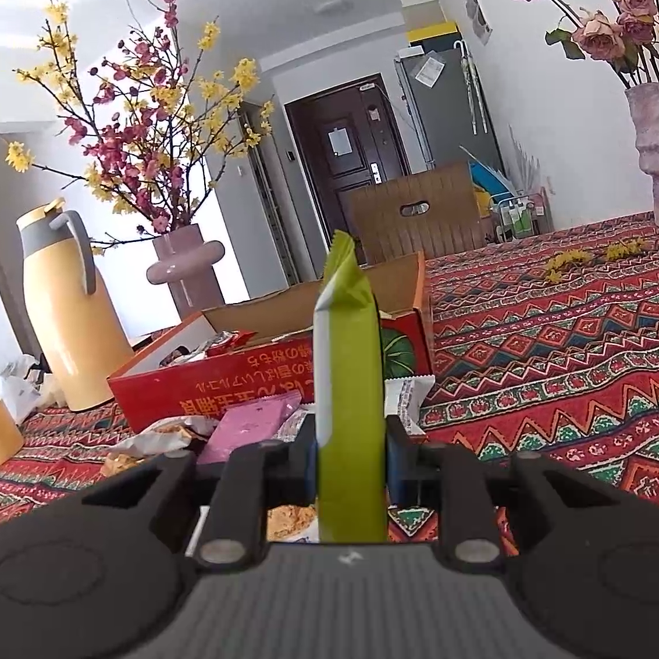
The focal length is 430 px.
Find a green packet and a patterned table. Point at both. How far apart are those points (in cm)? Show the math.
Green packet: at (351, 369), depth ≈ 11.3 cm
Patterned table: at (641, 357), depth ≈ 27.4 cm
Gap in the image plane ≈ 21.9 cm
Depth gap = 27.4 - 11.3 = 16.1 cm
Straight-line distance = √(gap in the image plane² + depth gap²) = √(21.9² + 16.1²) = 27.2 cm
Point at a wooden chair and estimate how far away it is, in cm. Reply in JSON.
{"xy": [415, 217], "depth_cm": 131.0}
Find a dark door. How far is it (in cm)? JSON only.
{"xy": [344, 147], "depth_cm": 471.1}
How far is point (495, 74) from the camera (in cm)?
214.8
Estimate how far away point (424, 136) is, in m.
2.945
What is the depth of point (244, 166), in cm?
343.6
